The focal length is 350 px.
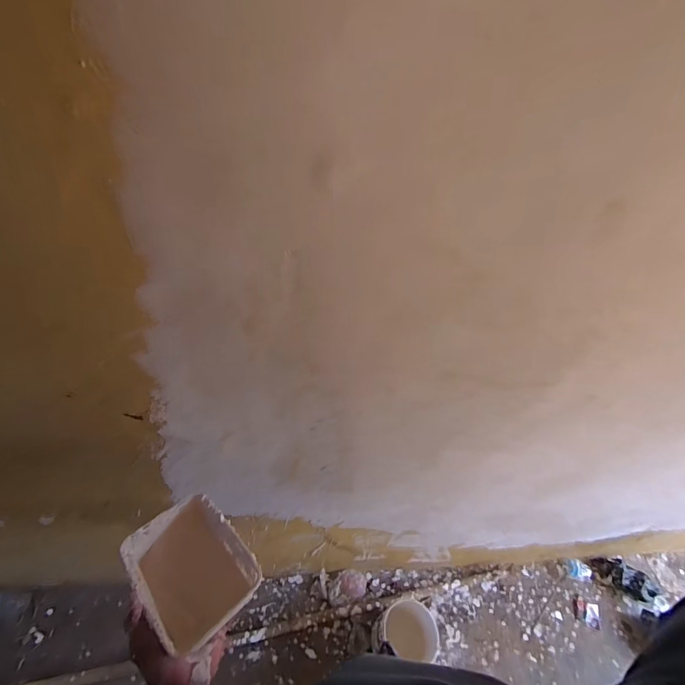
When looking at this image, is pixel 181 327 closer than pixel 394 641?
Yes

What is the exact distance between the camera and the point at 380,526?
1.004m

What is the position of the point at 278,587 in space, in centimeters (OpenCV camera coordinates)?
(-22.8, 87.1, 123.5)

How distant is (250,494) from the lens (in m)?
0.778

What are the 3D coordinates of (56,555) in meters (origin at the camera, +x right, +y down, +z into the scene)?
(-0.954, 0.711, 1.160)

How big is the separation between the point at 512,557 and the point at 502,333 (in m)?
1.399

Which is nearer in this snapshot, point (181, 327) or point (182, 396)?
point (181, 327)

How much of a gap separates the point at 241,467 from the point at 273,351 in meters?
0.329

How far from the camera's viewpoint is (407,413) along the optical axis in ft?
2.018

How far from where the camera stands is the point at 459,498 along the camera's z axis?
91.0 centimetres

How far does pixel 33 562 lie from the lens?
1.123 meters

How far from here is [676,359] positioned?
1.825 ft

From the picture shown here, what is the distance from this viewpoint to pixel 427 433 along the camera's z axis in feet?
2.206

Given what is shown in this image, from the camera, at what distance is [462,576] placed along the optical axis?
4.336ft

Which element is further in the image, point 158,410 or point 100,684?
point 100,684

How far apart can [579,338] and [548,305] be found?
0.318ft

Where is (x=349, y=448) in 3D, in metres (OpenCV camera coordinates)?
(0.013, 0.209, 0.685)

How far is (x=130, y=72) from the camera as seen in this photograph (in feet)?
0.873

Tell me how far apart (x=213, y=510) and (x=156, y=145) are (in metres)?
0.467

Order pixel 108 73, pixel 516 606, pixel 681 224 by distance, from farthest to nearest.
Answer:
pixel 516 606 → pixel 681 224 → pixel 108 73

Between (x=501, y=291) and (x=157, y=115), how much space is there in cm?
41.2

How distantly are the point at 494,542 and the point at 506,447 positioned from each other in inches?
28.79

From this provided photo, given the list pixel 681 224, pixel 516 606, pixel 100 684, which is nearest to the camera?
pixel 681 224
